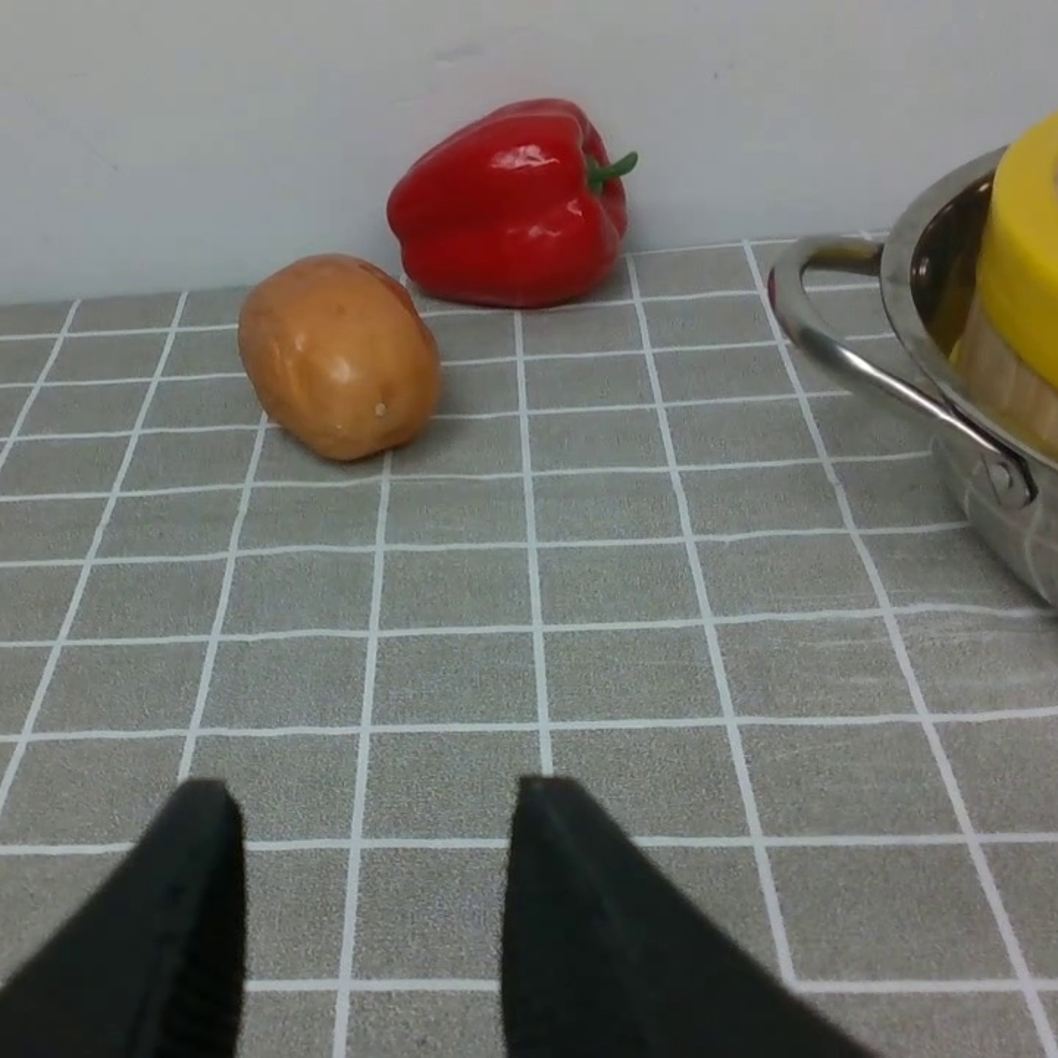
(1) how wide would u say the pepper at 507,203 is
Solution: approximately 87 mm
